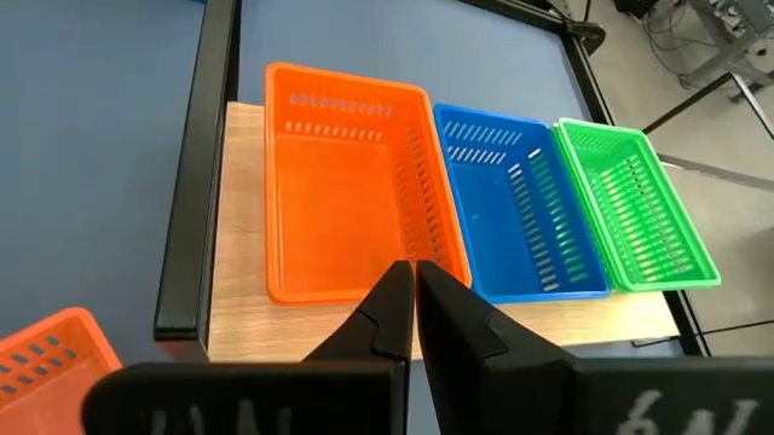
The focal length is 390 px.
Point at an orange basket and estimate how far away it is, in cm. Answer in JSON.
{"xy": [360, 213], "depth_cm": 29.3}
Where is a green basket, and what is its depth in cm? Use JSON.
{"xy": [657, 259], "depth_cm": 35.1}
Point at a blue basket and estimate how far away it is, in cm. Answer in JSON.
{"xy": [536, 264], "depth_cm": 32.7}
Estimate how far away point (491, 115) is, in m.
0.311
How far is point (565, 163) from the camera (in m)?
0.320
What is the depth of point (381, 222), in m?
0.294
